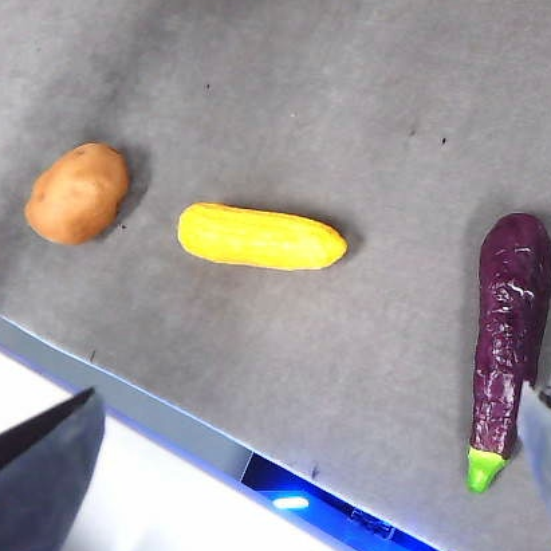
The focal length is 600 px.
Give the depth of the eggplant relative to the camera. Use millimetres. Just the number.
355

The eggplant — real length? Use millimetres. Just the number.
149

